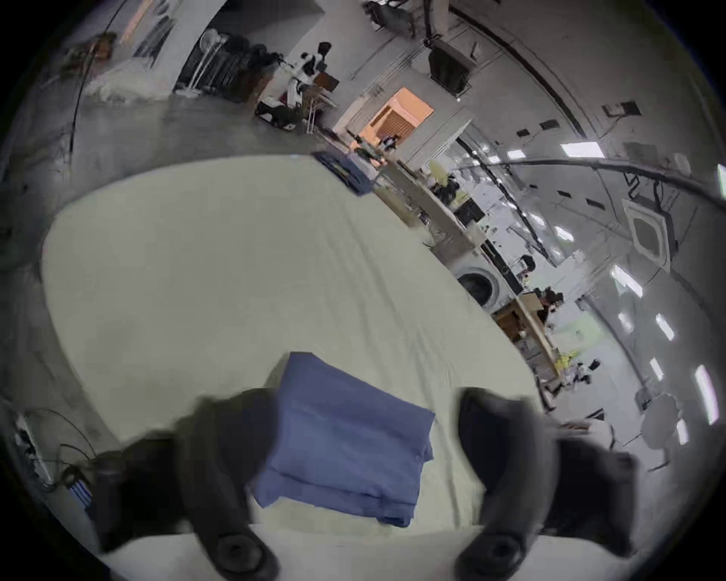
closer one? the surface at (300, 114) / the surface at (174, 323) Answer: the surface at (174, 323)
Let me check the distance from the surface at (283, 242) to the surface at (517, 163). Roughly is fine. Say it as you would aloud. Answer: eight thousand one hundred forty millimetres
How far away from the viewer does the surface at (283, 242) sit? Roughly is fine. Say it as you would aloud. Answer: three hundred fifty-six millimetres
For this image, determine the depth of the surface at (230, 350). Roughly is fine. Say it as you would aloud. Answer: two hundred one millimetres
